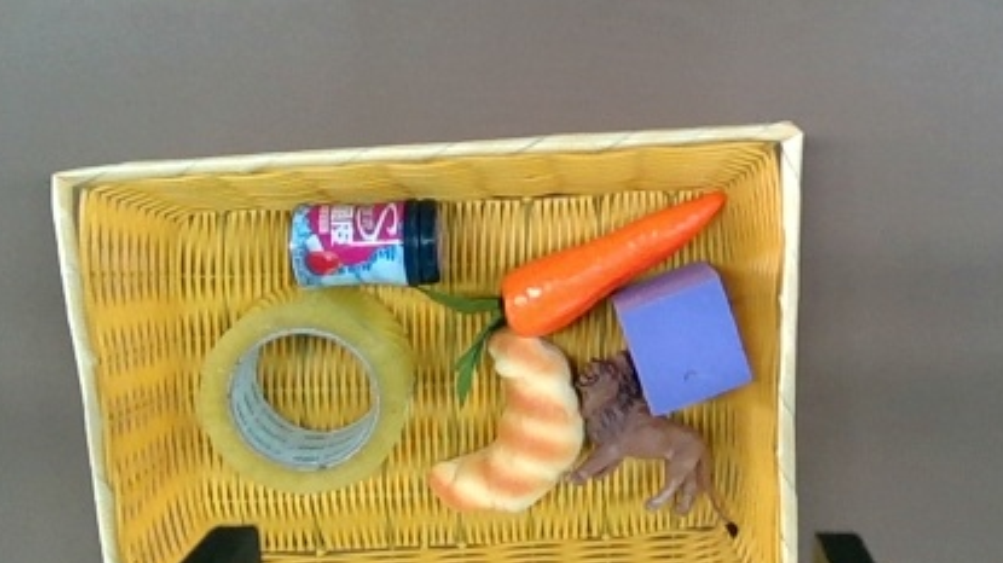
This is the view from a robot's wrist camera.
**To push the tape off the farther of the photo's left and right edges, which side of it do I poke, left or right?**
left

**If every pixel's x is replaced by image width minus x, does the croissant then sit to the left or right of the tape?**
left

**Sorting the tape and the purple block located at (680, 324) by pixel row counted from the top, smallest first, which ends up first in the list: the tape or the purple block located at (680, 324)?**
the purple block

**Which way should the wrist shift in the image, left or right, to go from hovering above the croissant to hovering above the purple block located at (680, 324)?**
right

